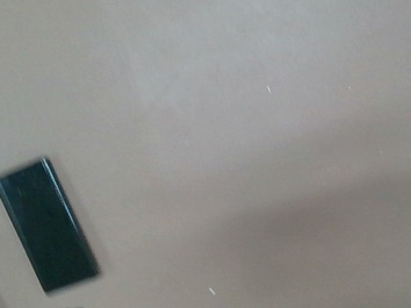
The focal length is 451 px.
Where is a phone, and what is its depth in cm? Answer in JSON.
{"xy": [48, 226], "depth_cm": 53.5}
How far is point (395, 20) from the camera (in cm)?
48.5
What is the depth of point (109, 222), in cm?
53.7
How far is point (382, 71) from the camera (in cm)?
49.4
